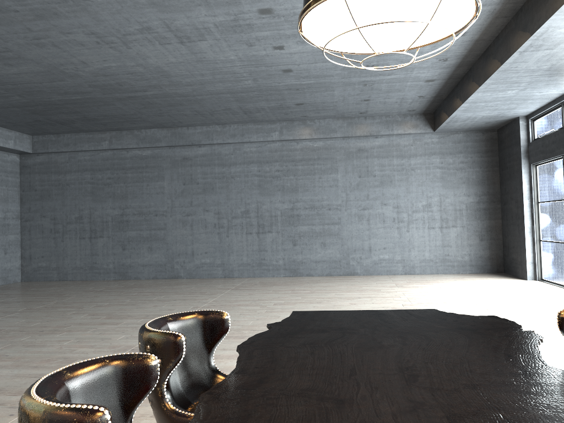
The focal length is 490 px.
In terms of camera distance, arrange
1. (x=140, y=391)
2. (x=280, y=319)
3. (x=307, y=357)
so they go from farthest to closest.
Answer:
(x=280, y=319)
(x=307, y=357)
(x=140, y=391)

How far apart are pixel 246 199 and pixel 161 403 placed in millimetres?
12067

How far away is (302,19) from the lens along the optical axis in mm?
1653

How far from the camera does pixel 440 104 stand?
39.8 ft

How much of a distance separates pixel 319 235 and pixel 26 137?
8.99 m

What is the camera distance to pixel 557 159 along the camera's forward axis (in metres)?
10.1

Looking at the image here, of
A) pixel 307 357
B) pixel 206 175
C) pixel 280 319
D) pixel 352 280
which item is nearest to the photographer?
pixel 307 357

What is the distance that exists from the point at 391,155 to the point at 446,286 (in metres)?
4.19

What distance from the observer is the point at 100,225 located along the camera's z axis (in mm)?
14337

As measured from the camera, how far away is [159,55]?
8116 millimetres

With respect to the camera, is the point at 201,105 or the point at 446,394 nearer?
the point at 446,394

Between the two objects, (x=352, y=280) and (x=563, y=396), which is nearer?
(x=563, y=396)

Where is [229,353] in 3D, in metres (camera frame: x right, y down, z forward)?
(-0.60, 1.70, 5.64)

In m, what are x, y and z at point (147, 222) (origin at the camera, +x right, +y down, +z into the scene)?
(-3.89, 0.47, 14.16)

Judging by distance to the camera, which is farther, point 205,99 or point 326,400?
point 205,99

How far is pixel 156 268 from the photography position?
14.1 metres

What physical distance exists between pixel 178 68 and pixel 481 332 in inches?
301

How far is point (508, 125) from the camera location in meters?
12.2

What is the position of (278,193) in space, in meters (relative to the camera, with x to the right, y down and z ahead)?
(-0.09, -0.36, 13.71)

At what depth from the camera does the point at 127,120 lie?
12.9 m

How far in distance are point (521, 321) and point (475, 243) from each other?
6.40 metres

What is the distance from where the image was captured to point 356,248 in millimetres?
13404

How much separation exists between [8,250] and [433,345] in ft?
48.2
